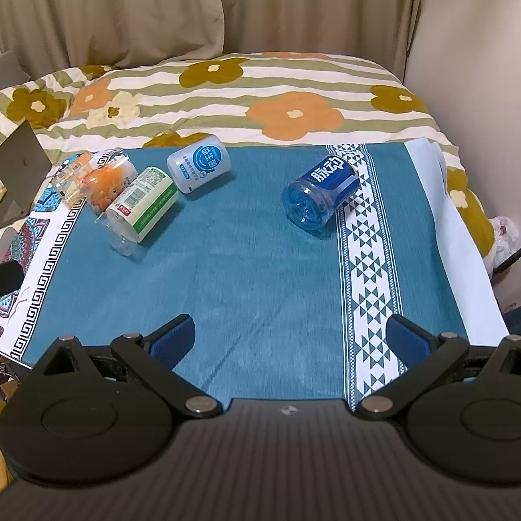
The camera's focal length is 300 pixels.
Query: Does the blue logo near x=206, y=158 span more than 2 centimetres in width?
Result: yep
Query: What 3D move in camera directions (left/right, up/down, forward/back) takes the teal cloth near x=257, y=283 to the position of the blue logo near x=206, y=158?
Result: left by 7.3 centimetres; up by 15.7 centimetres; forward by 3.9 centimetres
